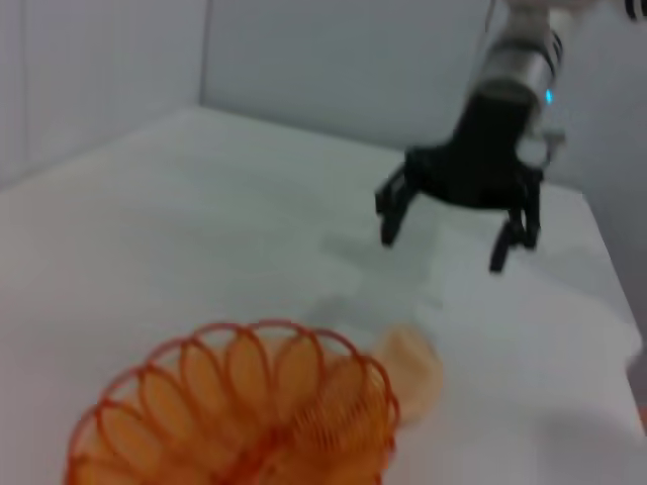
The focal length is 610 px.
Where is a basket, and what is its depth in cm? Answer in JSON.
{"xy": [244, 414], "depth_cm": 33.9}
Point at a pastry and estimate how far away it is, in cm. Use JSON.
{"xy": [409, 365], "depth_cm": 42.4}
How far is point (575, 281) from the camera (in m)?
0.610
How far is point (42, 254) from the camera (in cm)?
49.2
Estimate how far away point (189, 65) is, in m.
0.889
